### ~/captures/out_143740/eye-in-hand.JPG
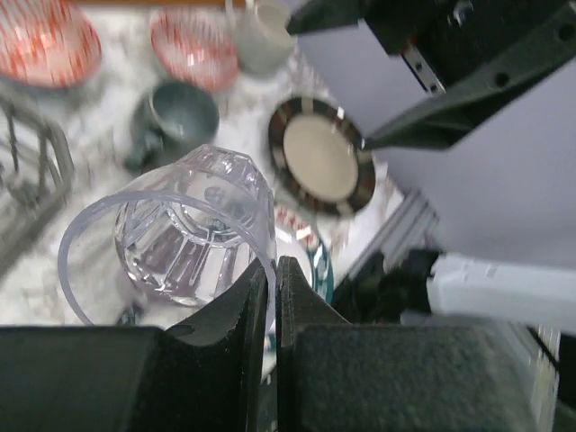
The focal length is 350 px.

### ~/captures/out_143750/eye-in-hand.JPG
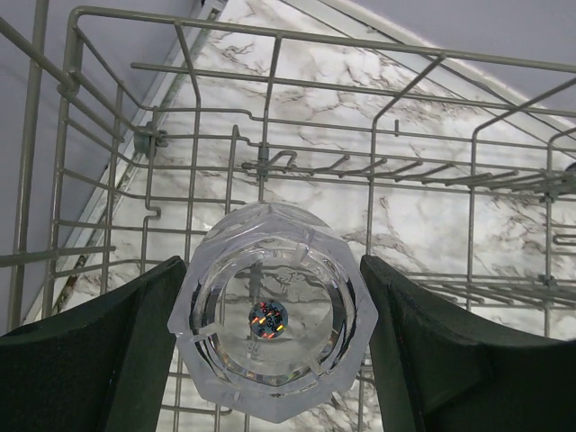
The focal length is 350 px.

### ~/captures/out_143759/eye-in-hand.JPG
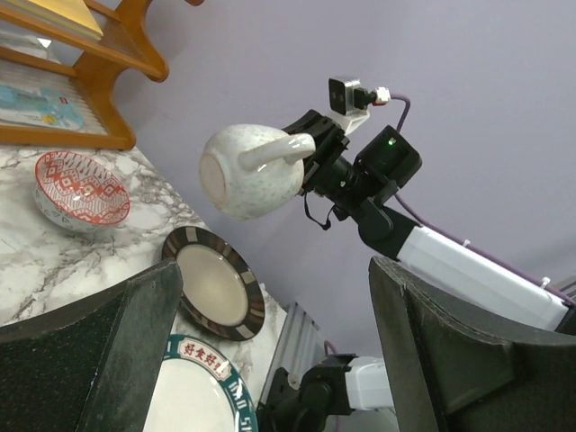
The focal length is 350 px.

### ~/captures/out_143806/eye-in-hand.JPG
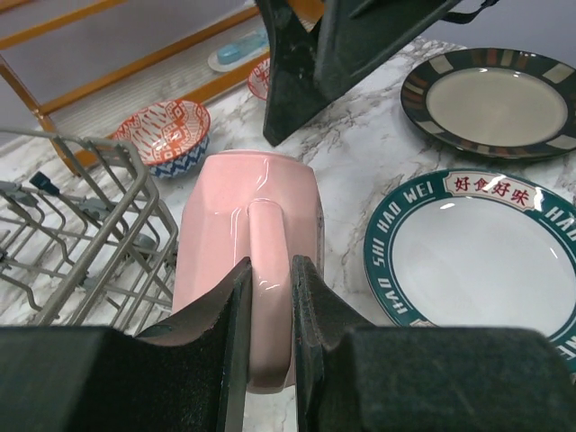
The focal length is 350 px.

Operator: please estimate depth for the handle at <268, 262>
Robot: 5.1 in
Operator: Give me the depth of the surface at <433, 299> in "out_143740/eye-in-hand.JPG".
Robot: 17.0 in
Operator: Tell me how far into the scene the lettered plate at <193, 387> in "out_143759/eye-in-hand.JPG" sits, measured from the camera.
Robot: 17.3 in
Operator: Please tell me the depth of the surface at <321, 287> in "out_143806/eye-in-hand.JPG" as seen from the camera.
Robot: 4.2 in
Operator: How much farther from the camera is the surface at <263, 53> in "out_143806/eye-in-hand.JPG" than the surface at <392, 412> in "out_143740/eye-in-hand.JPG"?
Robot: 22.1 in
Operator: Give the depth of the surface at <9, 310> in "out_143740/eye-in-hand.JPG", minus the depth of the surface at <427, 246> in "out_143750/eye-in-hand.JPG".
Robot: -2.8 in
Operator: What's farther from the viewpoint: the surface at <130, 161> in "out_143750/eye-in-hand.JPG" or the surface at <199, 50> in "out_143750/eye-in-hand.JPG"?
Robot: the surface at <199, 50> in "out_143750/eye-in-hand.JPG"
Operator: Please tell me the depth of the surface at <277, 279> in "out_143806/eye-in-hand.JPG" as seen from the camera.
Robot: 4.5 in
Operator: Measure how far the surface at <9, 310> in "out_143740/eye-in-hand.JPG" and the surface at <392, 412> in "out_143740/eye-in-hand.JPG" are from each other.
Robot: 15.8 in
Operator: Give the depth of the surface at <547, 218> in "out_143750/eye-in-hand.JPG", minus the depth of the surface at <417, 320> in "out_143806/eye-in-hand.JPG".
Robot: 5.3 in
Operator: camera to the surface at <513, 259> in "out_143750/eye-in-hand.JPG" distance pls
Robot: 15.9 in
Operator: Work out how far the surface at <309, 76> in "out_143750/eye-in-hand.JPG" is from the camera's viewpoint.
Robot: 15.4 in
